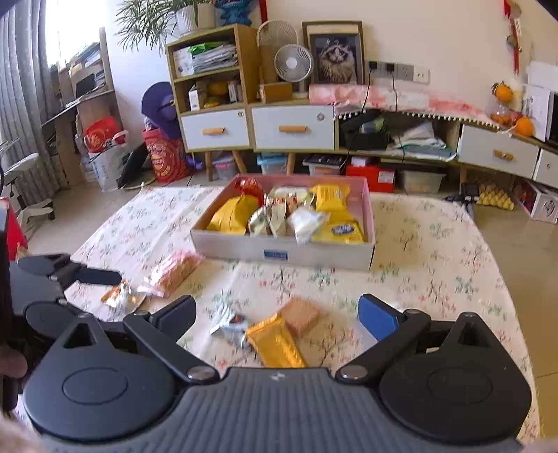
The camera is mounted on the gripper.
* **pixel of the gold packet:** (x=275, y=345)
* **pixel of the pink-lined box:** (x=279, y=249)
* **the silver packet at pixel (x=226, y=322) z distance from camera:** 263 mm
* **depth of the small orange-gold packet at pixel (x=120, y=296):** 315 mm
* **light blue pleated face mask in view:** 0
